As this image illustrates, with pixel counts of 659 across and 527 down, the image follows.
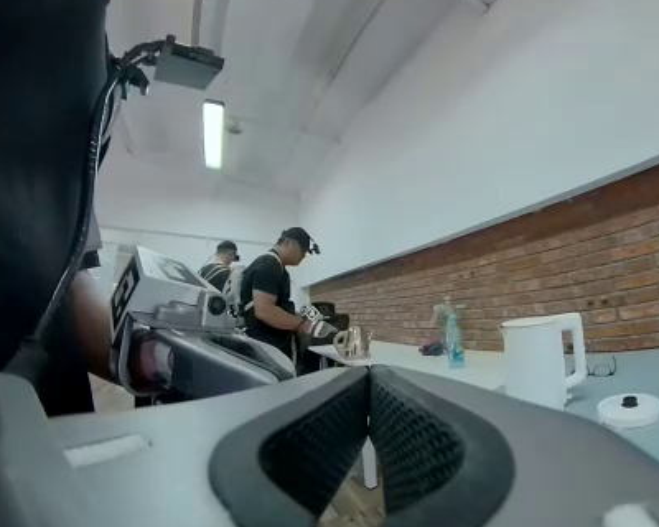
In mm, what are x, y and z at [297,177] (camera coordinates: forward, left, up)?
(3927, 547, 1392)

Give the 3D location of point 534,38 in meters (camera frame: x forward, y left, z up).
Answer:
(0.685, -0.975, 1.137)

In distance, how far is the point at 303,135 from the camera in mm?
2951

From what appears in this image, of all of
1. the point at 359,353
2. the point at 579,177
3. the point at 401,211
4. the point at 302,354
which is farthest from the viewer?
the point at 302,354

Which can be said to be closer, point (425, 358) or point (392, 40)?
point (425, 358)

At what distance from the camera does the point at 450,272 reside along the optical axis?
1411 mm

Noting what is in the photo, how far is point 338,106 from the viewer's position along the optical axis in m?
2.427

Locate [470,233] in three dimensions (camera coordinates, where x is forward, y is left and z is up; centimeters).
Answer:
(121.9, -77.3, 16.4)

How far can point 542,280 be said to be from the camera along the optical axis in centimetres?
86.3

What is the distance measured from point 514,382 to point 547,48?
144.6 cm

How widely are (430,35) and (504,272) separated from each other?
1.937 m

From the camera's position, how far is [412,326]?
5.628 feet

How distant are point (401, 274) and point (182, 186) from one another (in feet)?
12.224

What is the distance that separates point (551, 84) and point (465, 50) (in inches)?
29.48

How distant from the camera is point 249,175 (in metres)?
3.933

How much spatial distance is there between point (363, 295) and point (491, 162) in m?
1.728

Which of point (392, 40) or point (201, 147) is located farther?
point (201, 147)

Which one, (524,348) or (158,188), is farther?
(158,188)

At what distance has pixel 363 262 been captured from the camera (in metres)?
2.205

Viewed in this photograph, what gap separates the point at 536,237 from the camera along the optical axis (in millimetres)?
902

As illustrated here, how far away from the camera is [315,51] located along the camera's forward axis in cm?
180.8

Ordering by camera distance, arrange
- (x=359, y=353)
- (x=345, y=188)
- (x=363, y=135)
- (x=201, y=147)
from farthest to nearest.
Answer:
(x=201, y=147) > (x=345, y=188) > (x=363, y=135) > (x=359, y=353)

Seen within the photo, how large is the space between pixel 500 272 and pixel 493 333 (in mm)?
325
